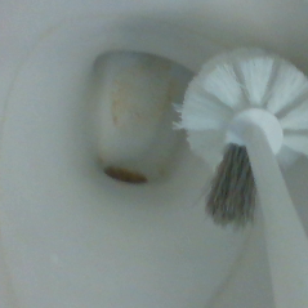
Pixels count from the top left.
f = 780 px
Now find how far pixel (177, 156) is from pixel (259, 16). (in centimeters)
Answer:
Straight-line distance, pixel (259, 16) to pixel (177, 156): 16.4 centimeters.
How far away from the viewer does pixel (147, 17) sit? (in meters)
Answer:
Pixel (147, 17) appears at a camera distance of 0.459 meters.
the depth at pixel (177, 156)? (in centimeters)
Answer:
The z-distance from the camera to pixel (177, 156) is 55.1 centimeters.
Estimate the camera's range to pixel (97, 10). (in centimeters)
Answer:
The distance from the camera to pixel (97, 10) is 45.5 centimeters.
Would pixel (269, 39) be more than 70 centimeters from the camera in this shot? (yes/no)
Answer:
No
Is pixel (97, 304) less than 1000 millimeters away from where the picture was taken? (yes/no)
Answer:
Yes
